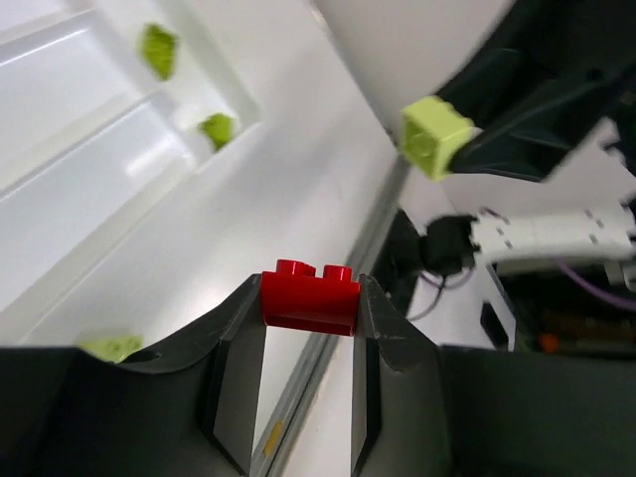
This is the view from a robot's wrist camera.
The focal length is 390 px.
Does the light green lego brick seen at [435, 129] exceed the width that fits between gripper fingers opened to 2 cm?
Answer:
Yes.
Locate the light green lego brick seen at [435, 129] first; is the white shallow plastic tray seen at [206, 86] on its left or right side in the image?
Answer:
left
Measured from the camera, is the white shallow plastic tray seen at [206, 86] closer or farther than the light green lego brick seen at [435, 129]?
Answer:
farther
